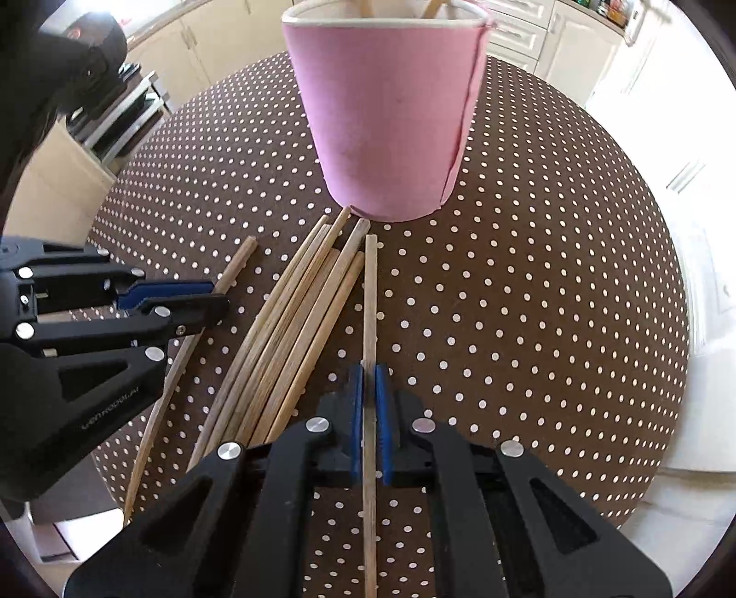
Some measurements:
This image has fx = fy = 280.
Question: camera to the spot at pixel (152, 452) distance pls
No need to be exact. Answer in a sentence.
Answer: Along the camera's viewing axis, the spot at pixel (152, 452) is 12 cm out.

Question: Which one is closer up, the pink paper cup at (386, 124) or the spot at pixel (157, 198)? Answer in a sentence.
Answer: Of the pink paper cup at (386, 124) and the spot at pixel (157, 198), the one in front from the camera's view is the pink paper cup at (386, 124).

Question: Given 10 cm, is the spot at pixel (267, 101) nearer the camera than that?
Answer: no

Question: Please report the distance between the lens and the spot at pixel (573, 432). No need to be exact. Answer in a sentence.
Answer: In this image, the depth of the spot at pixel (573, 432) is roughly 12 cm.

